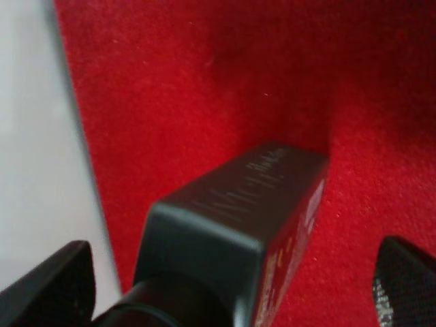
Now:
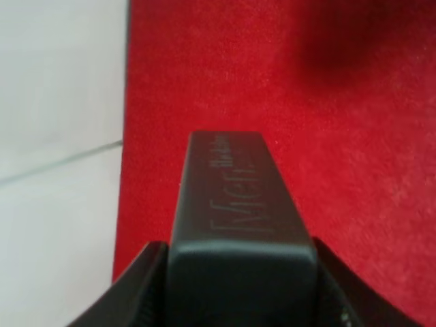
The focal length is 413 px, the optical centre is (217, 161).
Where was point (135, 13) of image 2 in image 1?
[107, 206]
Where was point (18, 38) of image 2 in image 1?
out of view
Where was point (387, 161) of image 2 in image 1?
out of view
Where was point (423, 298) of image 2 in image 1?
out of view
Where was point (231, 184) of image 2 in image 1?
moved
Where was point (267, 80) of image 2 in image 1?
[315, 261]
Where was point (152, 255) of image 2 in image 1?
on the gripper
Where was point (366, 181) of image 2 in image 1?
out of view
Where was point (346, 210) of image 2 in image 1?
out of view
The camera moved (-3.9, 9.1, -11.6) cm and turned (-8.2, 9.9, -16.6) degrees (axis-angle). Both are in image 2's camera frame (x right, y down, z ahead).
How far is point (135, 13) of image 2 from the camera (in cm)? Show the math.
Same point in image 1: (107, 206)
Lens distortion: small
Corrected for the turn = (107, 206) rotated by (8.2, -9.9, 16.6) degrees = (27, 102)
Disparity in x = 27 - 135 = -108 px
Pixels from centre = 27 - 217 = -190 px
Depth = (focal length * move right - pixels from centre * move ahead) / disparity = (413 * (-3.9) - (-190) * (-11.6)) / (-108) = (-1610.7 - 2204) / (-108) = -3814.7 / (-108) = 35.3 cm
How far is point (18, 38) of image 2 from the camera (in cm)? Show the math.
Same point in image 1: out of view, so can't triangulate
Estimated depth: about 26.5 cm
